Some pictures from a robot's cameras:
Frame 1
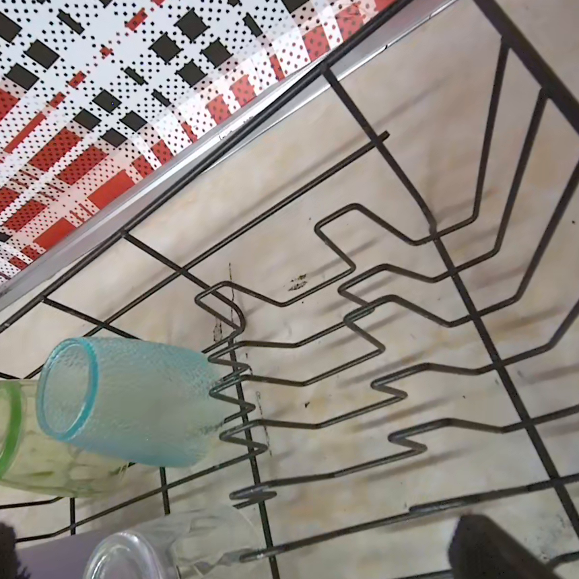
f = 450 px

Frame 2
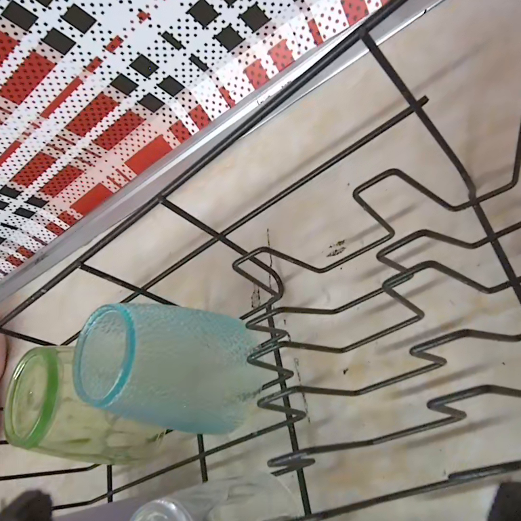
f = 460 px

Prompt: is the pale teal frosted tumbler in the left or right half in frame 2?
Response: left

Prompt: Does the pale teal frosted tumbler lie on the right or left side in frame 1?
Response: left

